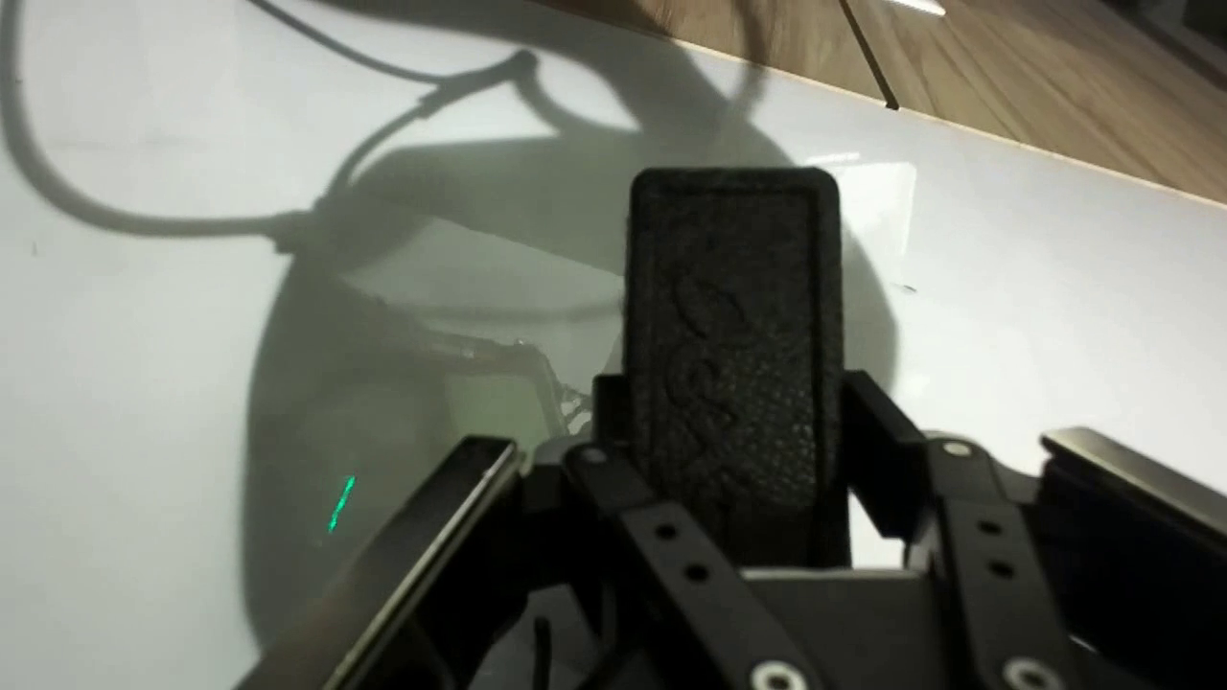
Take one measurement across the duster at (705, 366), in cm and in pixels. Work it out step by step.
Physical size ≈ 4.8 cm
Edges: (623, 368), (842, 365)
Size in pixels = sqrt((842 - 623)^2 + (368 - 365)^2) = 219 px
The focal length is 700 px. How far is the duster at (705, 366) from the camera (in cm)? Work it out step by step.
Depth = focal length * physical size / size in pixels = 700 * 4.8 / 219 = 15.3 cm
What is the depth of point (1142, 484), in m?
0.111
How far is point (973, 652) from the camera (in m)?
0.072
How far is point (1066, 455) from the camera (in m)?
0.119
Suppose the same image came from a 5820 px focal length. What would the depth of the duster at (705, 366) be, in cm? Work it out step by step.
Depth = focal length * physical size / size in pixels = 5820 * 4.8 / 219 = 127.6 cm
